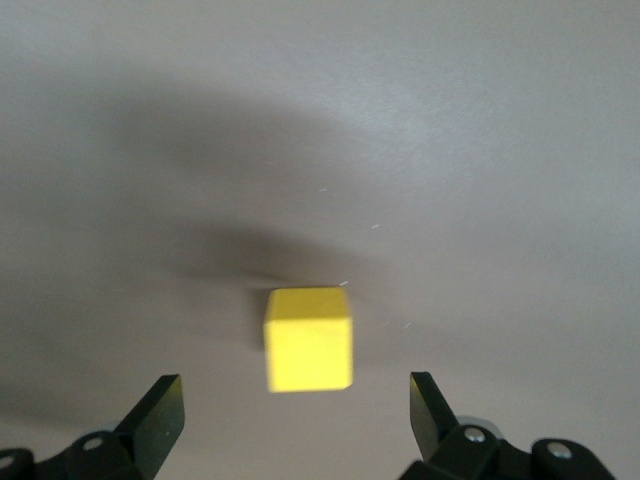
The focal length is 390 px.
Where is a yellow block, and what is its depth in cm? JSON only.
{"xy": [307, 322], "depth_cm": 23.4}
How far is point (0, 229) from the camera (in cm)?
26.0
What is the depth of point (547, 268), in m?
0.280
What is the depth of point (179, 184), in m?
0.255
